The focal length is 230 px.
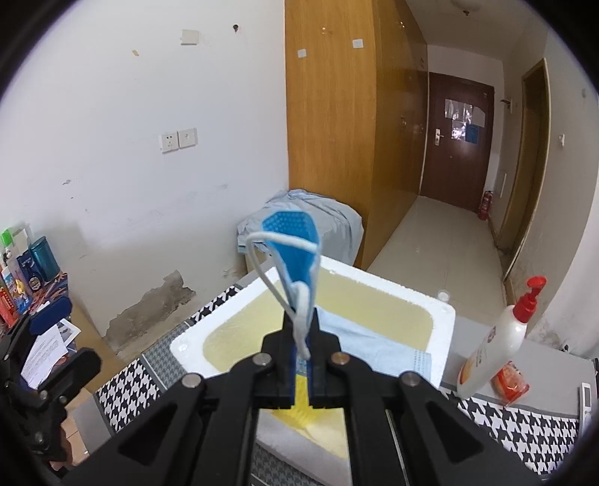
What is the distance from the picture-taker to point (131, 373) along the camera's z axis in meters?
0.261

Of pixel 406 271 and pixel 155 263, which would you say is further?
pixel 406 271

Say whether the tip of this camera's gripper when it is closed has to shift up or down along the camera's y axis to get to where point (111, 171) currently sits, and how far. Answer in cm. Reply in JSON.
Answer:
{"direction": "up", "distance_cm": 35.9}

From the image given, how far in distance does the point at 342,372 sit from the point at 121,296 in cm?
111.7

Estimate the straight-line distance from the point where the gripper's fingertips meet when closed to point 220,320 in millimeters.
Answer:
79

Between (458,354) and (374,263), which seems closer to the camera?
(458,354)

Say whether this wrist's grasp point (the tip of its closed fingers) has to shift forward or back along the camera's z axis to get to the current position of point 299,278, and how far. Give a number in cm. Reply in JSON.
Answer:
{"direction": "back", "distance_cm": 4.2}

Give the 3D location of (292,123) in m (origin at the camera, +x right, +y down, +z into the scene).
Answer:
(-0.045, -0.842, 1.302)

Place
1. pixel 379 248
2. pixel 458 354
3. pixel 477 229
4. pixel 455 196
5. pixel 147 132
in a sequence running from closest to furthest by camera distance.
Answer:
pixel 458 354
pixel 147 132
pixel 379 248
pixel 477 229
pixel 455 196

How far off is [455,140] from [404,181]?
5.380 feet

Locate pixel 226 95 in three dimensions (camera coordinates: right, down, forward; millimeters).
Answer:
(-364, -798, 901)

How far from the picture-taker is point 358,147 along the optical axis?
114.6 cm

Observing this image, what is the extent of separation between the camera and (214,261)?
48.56 inches

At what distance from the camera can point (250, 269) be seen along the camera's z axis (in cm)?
139.8

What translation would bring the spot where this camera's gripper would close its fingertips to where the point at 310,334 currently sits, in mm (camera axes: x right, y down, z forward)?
(4, -3, -37)

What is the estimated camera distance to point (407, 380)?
2.50 inches

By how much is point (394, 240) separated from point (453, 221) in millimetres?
1206

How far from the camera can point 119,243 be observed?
746 mm

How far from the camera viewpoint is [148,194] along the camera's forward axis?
2.617 feet

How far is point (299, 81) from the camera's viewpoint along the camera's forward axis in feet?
3.642

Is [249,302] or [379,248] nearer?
[249,302]

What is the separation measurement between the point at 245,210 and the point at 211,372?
1250mm

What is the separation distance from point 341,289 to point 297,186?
140.0 centimetres

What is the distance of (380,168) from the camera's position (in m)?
1.267

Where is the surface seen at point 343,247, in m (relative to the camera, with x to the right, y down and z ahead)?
(0.243, -0.041, 1.261)

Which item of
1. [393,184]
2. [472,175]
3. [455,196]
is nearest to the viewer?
[393,184]

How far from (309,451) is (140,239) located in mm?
1037
